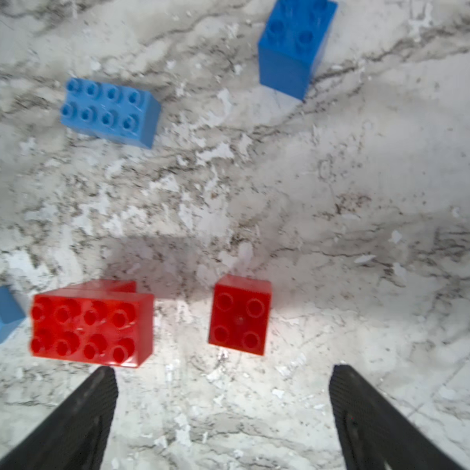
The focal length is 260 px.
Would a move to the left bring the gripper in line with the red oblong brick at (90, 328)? Yes
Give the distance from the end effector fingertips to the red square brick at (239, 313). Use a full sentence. Measured from the fingertips, the red square brick at (239, 313) is 4.8 cm away.
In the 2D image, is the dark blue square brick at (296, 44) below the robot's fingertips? No.
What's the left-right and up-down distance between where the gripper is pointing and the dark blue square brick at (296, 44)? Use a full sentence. For a straight-on approach to the dark blue square brick at (296, 44), shift the end effector 4.0 cm to the right and 10.9 cm up.
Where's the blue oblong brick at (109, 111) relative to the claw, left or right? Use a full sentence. The side of the gripper that the blue oblong brick at (109, 111) is on is the left.
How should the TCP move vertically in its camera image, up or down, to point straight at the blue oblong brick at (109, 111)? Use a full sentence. Per the wrist feed, pointing the jaws at the blue oblong brick at (109, 111) needs a move up.
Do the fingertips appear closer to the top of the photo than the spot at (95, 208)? No.
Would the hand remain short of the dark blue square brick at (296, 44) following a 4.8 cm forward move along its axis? Yes
